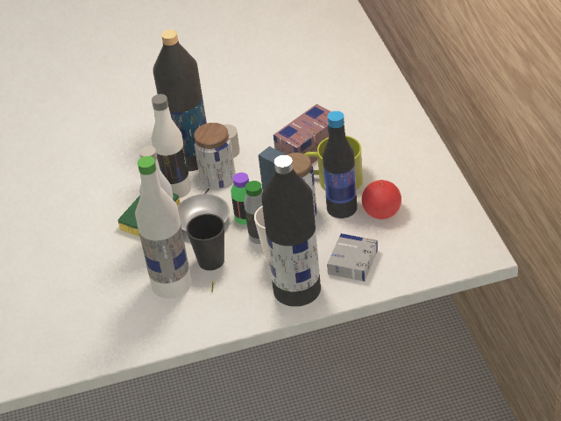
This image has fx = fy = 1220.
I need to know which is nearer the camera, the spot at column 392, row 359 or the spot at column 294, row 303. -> The spot at column 294, row 303.
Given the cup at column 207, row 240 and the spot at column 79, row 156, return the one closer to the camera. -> The cup at column 207, row 240.
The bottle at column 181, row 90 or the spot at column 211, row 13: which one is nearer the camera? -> The bottle at column 181, row 90.
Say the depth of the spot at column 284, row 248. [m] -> About 2.12 m.
